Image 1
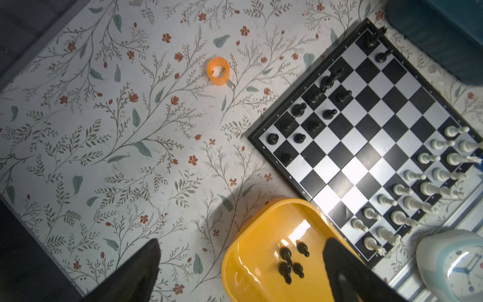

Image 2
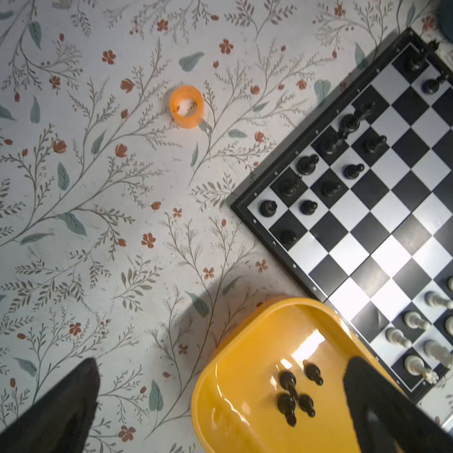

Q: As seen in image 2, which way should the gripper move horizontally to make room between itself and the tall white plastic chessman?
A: Left
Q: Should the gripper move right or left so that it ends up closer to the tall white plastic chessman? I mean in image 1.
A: Right
